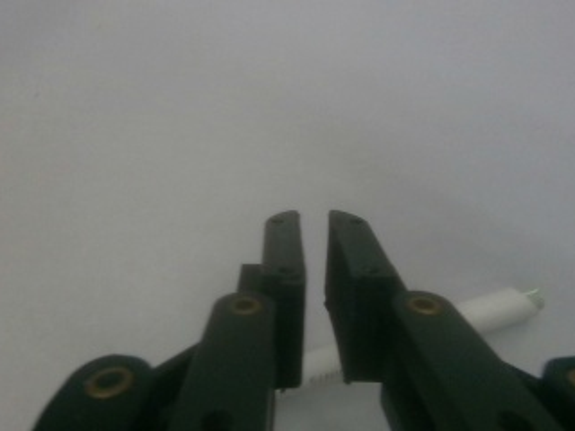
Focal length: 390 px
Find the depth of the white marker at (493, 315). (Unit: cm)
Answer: ~15.6 cm
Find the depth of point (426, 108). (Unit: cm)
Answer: ~19.0 cm
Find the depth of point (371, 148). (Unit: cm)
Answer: ~18.3 cm
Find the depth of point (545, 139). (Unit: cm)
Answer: ~18.3 cm
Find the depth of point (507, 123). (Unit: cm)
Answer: ~18.6 cm
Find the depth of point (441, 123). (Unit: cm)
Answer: ~18.7 cm
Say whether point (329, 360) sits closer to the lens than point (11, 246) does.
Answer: yep
